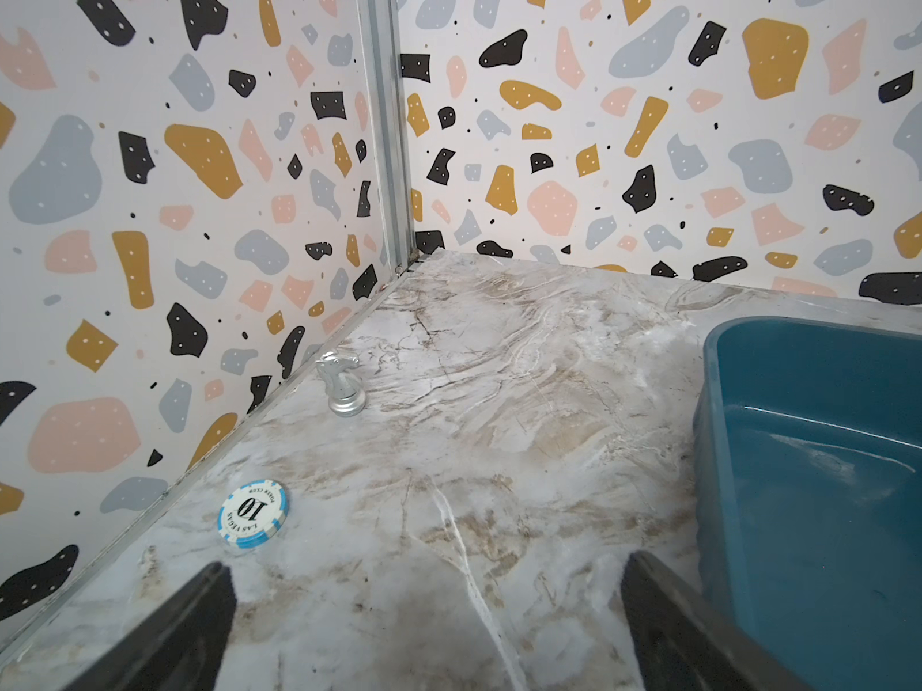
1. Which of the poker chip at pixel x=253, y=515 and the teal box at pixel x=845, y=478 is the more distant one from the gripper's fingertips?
the teal box
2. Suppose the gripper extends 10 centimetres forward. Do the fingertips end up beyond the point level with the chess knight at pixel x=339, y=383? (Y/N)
N
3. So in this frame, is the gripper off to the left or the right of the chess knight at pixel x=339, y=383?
right
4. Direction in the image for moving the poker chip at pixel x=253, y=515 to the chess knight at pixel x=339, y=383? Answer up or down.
up
